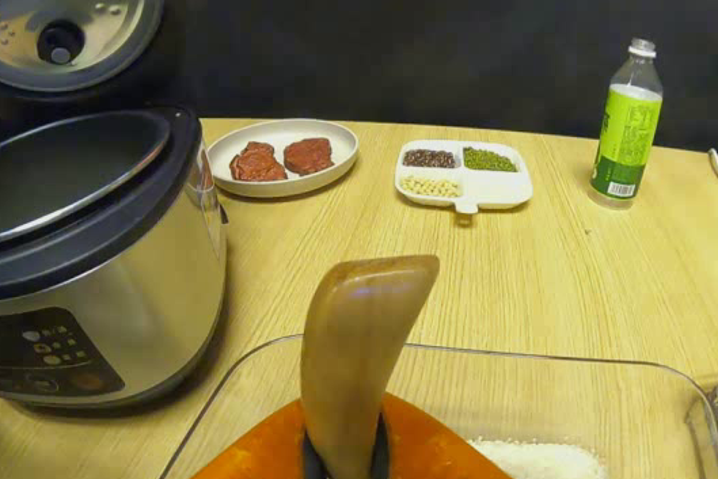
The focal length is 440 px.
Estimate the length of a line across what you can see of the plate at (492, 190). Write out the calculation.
Actual size: about 15.9 cm
Opposite edges: (394, 173), (529, 182)
Size in pixels = sqrt((529 - 394)^2 + (182 - 173)^2) = 135 px
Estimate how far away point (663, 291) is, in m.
0.295
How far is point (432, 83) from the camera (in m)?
0.655
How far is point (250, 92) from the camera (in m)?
0.742
